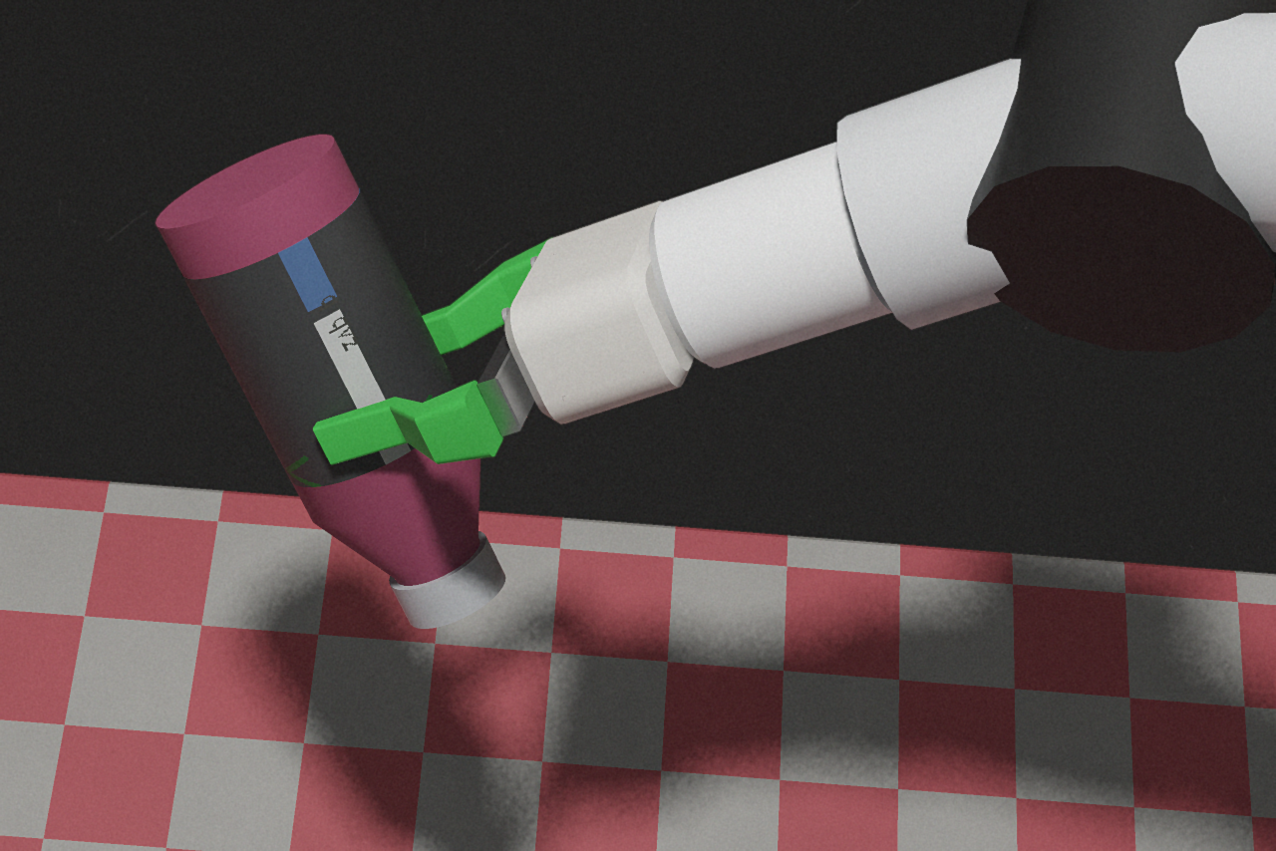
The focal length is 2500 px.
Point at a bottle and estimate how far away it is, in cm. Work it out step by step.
Location: (332, 355)
Edge pixels: (236, 163), (463, 617)
Apparent size = sqrt((463 - 236)^2 + (617 - 163)^2) = 508 px
True size: about 13.8 cm
Depth = focal length * true size / apparent size = 2500 * 13.8 / 508 = 67.9 cm
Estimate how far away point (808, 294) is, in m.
0.617
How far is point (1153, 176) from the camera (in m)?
0.556
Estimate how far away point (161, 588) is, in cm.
95.2
